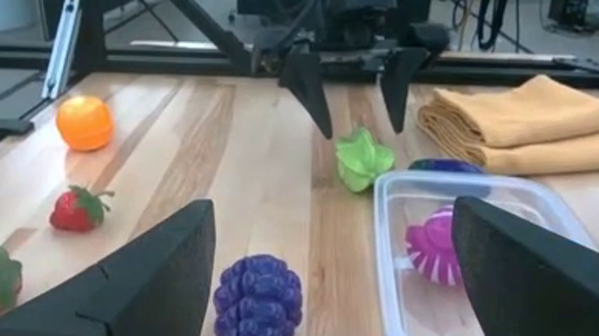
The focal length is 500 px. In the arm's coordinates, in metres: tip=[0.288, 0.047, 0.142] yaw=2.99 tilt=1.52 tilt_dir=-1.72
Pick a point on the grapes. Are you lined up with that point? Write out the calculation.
Grapes: pixel (257, 312)
Where the gripper would land if lowered straight down: below the image
Error right in the image ≈ -0.018 m
Error up in the image ≈ 0.105 m
Image right, in the arm's axes = (cos(yaw), sin(yaw)) = (cos(2.99), sin(2.99)) = (-0.989, 0.151)
Image up, in the arm's axes = (-sin(yaw), cos(yaw)) = (-0.151, -0.989)
Move = error right × image right + error up × image up = -0.018 × (-0.989, 0.151) + 0.105 × (-0.151, -0.989) = (0.002, -0.107) m
New position = tip + move = (0.288, 0.047) + (0.002, -0.107) = (0.290, -0.060) m
Distance to move = √(0.002² + (-0.107)²) = 0.107 m
Lined up (within 0.02 m)? 0.107 ≥ 0.02, so no
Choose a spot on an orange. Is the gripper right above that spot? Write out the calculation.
Orange: pixel (82, 124)
Where the gripper would land if lowered straight down: below the image
Error right in the image ≈ -0.201 m
Error up in the image ≈ 0.353 m
Image right, in the arm's axes = (cos(yaw), sin(yaw)) = (cos(2.99), sin(2.99)) = (-0.989, 0.151)
Image up, in the arm's axes = (-sin(yaw), cos(yaw)) = (-0.151, -0.989)
Move = error right × image right + error up × image up = -0.201 × (-0.989, 0.151) + 0.353 × (-0.151, -0.989) = (0.145, -0.379) m
New position = tip + move = (0.288, 0.047) + (0.145, -0.379) = (0.433, -0.332) m
Distance to move = √(0.145² + (-0.379)²) = 0.406 m
Lined up (within 0.02 m)? 0.406 ≥ 0.02, so no
